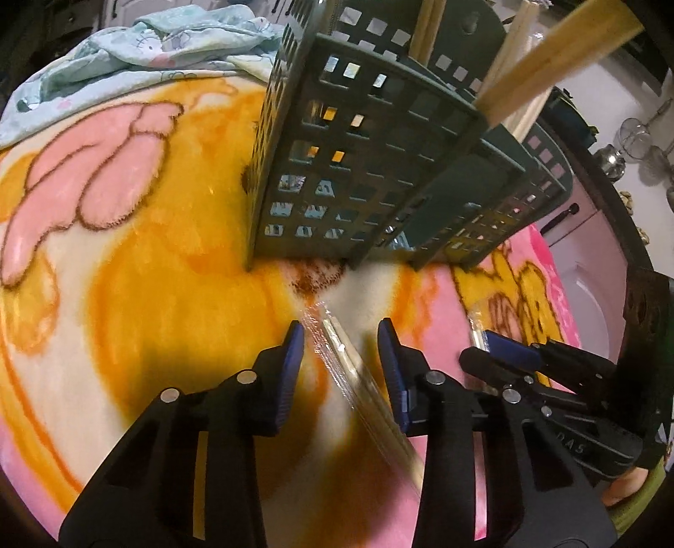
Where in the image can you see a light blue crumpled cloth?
(139, 46)

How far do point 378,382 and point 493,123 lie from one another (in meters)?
0.12

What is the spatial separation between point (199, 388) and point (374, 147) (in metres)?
0.11

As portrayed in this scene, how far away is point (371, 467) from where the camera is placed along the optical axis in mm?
98

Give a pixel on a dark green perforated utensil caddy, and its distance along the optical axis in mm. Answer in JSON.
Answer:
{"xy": [379, 168], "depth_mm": 85}

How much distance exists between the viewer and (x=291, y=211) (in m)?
0.10

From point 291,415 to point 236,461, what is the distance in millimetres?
56

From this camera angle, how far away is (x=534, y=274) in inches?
10.06

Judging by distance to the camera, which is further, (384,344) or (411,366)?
(384,344)

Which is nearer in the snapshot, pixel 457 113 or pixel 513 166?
pixel 457 113

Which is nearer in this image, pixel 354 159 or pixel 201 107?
pixel 354 159

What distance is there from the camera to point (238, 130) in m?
0.17

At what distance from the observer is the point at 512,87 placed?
0.159 ft

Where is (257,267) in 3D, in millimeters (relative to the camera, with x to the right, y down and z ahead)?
(-39, -1, 125)

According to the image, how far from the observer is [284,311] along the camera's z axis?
0.12 m

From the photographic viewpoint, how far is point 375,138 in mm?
72

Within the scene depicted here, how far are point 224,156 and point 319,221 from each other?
9.4 cm

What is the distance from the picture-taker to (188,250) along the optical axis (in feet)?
0.37

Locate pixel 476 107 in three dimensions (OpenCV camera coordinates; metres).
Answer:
(0.046, -0.052, 0.064)
